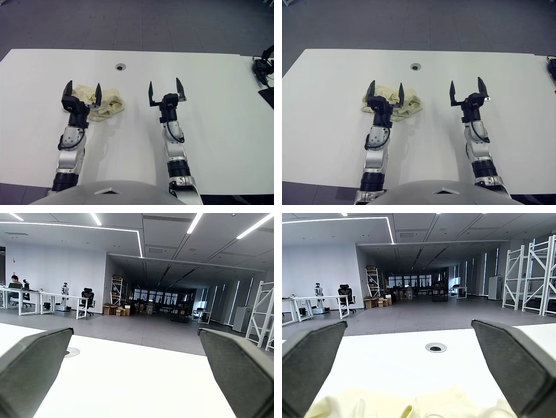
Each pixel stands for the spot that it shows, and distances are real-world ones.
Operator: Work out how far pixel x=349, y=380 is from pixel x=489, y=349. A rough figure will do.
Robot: The distance is about 29 centimeters.
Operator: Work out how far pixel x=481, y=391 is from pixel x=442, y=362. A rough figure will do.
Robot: The distance is about 12 centimeters.
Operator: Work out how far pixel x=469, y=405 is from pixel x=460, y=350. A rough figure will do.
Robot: The distance is about 21 centimeters.
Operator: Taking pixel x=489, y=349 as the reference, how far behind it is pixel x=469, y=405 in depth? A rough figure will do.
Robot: Roughly 13 centimeters farther from the camera.
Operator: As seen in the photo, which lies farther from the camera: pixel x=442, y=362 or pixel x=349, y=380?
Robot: Probably pixel x=442, y=362.
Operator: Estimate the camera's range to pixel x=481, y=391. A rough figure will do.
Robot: I'd estimate 23 centimeters.
